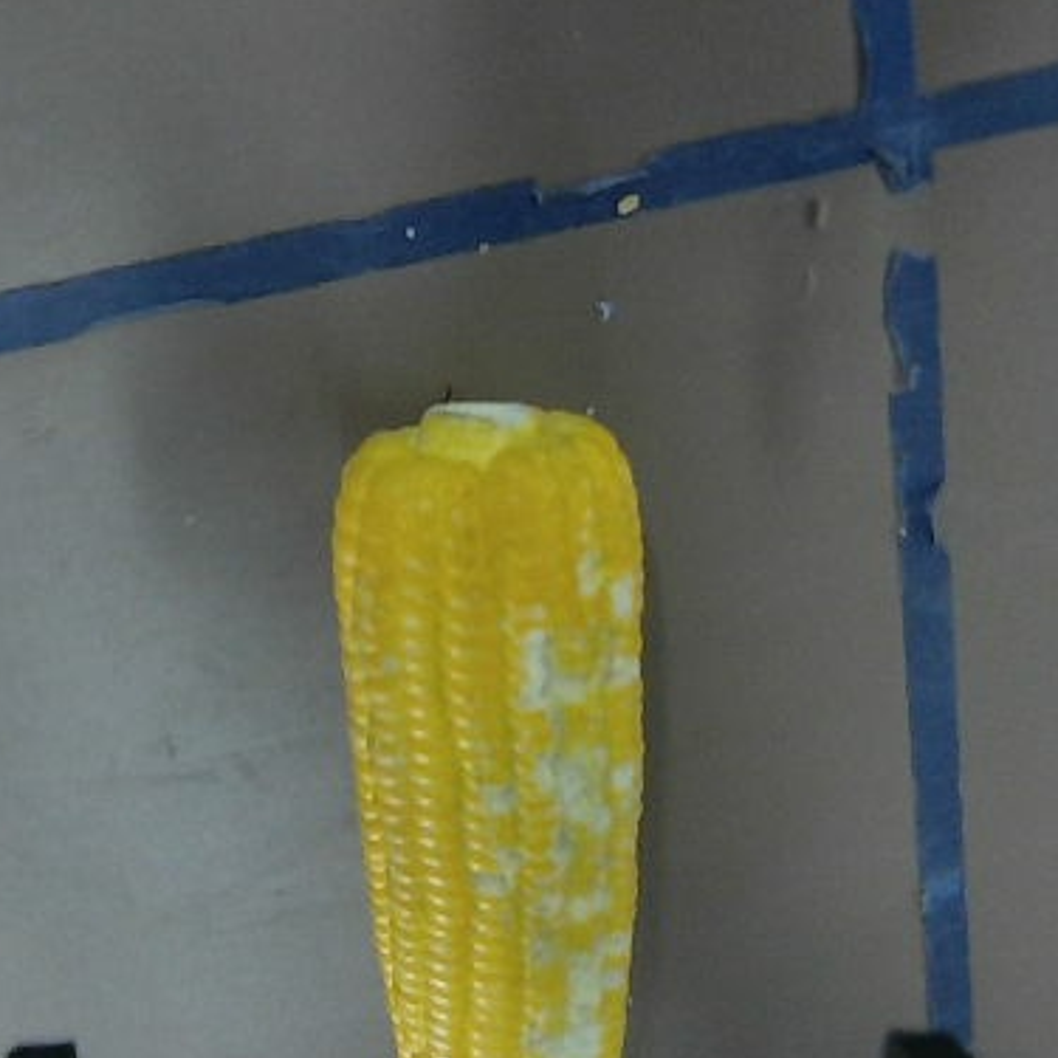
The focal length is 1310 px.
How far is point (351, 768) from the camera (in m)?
0.258
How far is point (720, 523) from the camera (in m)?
0.244
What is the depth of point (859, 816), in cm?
27.0
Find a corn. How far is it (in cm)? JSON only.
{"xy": [489, 545], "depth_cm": 19.8}
